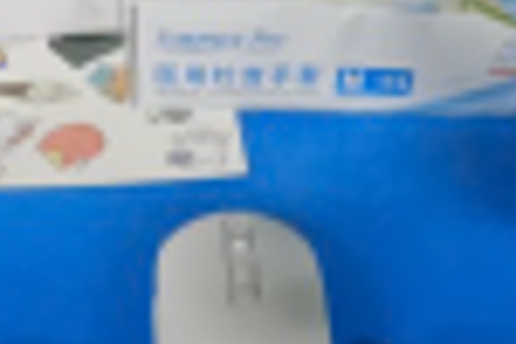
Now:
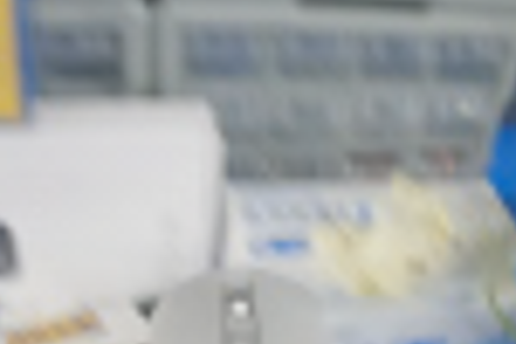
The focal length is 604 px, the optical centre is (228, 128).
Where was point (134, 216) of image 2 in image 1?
out of view
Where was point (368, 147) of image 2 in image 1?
out of view
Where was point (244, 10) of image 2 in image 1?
out of view
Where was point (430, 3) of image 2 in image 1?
out of view
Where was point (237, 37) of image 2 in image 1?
out of view
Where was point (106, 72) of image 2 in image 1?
out of view
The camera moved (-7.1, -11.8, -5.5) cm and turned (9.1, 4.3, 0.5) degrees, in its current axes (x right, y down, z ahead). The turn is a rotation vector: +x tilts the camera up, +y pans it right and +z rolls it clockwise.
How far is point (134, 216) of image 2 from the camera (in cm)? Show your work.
Same point in image 1: out of view, so can't triangulate
Estimated depth ≈ 37.1 cm
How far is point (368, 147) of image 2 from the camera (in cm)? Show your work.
Same point in image 1: out of view, so can't triangulate
Estimated depth ≈ 45.7 cm
